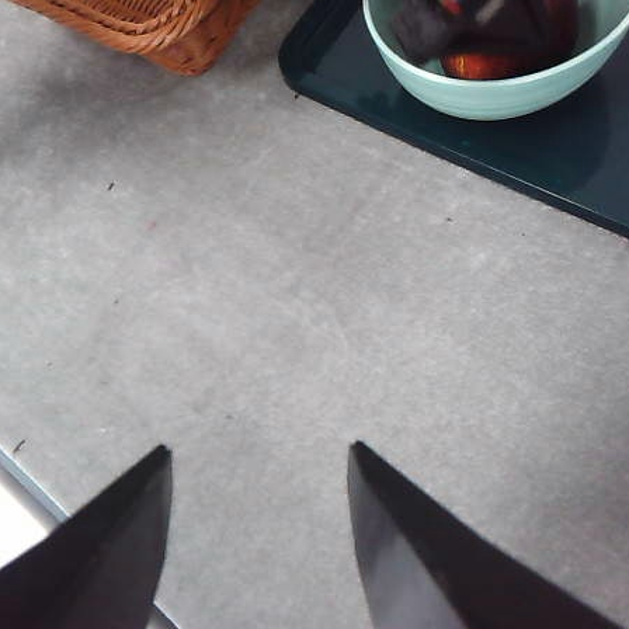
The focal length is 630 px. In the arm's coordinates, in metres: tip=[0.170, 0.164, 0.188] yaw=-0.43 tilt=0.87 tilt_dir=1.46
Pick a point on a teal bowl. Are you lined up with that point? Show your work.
Teal bowl: at (612, 2)
Where the gripper would land if lowered straight down: (393, 544)
Error right in the picture ≈ 0.122 m
Error up in the picture ≈ 0.223 m
Picture right, in the arm's axes = (cos(yaw), sin(yaw)) = (cos(-0.43), sin(-0.43)) = (0.909, -0.417)
Picture up, in the arm's axes = (-sin(yaw), cos(yaw)) = (0.417, 0.909)
Move = error right × picture right + error up × picture up = 0.122 × (0.909, -0.417) + 0.223 × (0.417, 0.909) = (0.204, 0.152) m
New position = tip + move = (0.170, 0.164) + (0.204, 0.152) = (0.374, 0.316) m
Distance to move = √(0.204² + 0.152²) = 0.254 m
Lined up (within 0.02 m)? 0.254 ≥ 0.02, so no
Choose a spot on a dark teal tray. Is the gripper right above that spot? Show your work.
Dark teal tray: at (605, 153)
Where the gripper would land if lowered straight down: (393, 544)
Error right in the picture ≈ 0.112 m
Error up in the picture ≈ 0.168 m
Picture right, in the arm's axes = (cos(yaw), sin(yaw)) = (cos(-0.43), sin(-0.43)) = (0.909, -0.417)
Picture up, in the arm's axes = (-sin(yaw), cos(yaw)) = (0.417, 0.909)
Move = error right × picture right + error up × picture up = 0.112 × (0.909, -0.417) + 0.168 × (0.417, 0.909) = (0.172, 0.106) m
New position = tip + move = (0.170, 0.164) + (0.172, 0.106) = (0.342, 0.270) m
Distance to move = √(0.172² + 0.106²) = 0.202 m
Lined up (within 0.02 m)? 0.202 ≥ 0.02, so no
